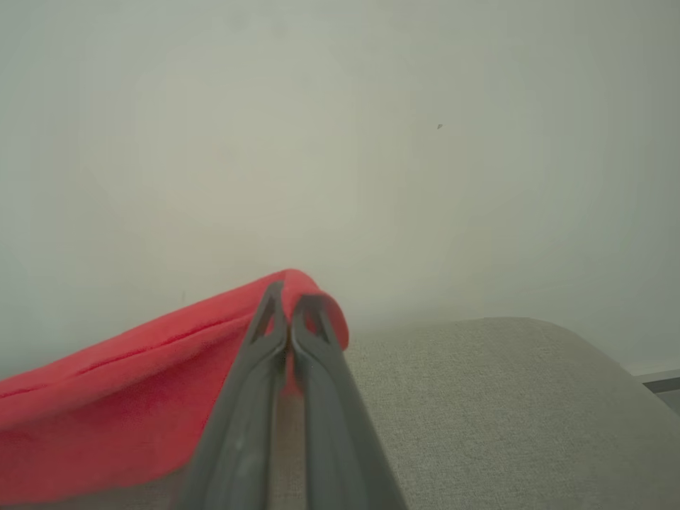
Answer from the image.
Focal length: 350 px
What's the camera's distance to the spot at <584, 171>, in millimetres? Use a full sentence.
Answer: From the viewpoint of this photo, the spot at <584, 171> is 514 mm away.
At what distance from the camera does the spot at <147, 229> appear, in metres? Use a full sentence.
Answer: The spot at <147, 229> has a depth from the camera of 0.47 m.
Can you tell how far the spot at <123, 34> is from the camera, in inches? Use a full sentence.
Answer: Measured from the camera, the spot at <123, 34> is 15 in away.
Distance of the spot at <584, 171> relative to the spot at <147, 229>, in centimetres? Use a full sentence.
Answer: The segment joining the spot at <147, 229> and the spot at <584, 171> has a length of 61 cm.
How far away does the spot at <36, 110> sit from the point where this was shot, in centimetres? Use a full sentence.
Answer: In this image, the depth of the spot at <36, 110> is roughly 40 cm.
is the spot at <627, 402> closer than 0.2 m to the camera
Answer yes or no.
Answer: no
